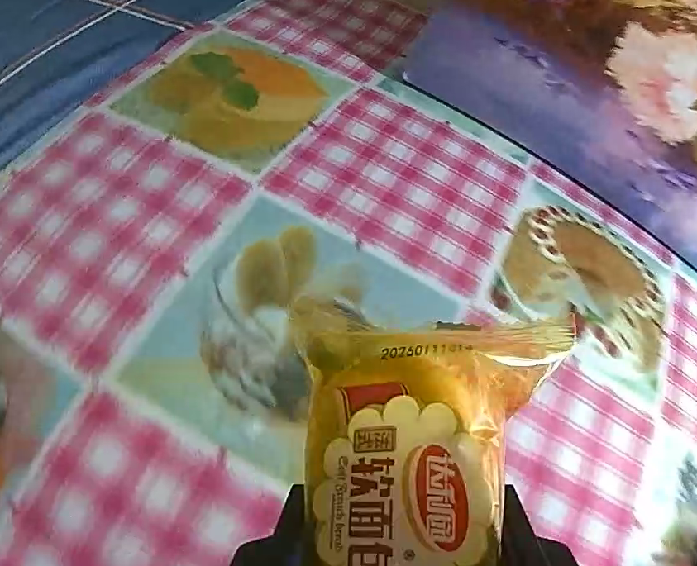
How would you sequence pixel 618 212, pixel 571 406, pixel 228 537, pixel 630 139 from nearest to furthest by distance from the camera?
pixel 228 537 → pixel 571 406 → pixel 630 139 → pixel 618 212

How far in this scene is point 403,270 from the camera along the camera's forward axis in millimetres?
250

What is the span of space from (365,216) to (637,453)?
0.189 m

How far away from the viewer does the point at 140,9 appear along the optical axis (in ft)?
1.141

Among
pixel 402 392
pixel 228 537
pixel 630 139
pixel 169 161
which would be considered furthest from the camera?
pixel 630 139

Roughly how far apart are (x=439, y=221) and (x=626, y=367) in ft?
0.434

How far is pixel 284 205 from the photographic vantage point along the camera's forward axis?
0.846 feet

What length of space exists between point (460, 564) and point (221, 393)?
0.138m

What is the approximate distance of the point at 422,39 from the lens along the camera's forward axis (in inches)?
12.62

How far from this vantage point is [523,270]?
26.9cm

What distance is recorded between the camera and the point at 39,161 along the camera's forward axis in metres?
0.247

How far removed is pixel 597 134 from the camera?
0.990 feet

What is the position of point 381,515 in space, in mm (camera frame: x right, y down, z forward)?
(6, 44, 88)

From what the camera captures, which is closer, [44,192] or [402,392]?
[402,392]

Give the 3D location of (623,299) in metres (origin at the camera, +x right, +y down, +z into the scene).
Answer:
(0.166, 0.005, 0.276)

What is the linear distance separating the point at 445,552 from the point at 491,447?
2.6 centimetres

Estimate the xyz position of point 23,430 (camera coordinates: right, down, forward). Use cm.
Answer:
(-13.6, 5.4, 17.2)

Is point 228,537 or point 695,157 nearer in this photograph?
point 228,537

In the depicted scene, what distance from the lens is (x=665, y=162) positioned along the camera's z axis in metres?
0.288

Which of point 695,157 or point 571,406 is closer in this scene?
point 571,406

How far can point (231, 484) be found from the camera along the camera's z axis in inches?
7.07

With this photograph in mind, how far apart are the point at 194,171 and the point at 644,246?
0.956 feet

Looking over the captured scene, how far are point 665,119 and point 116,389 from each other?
0.346 metres
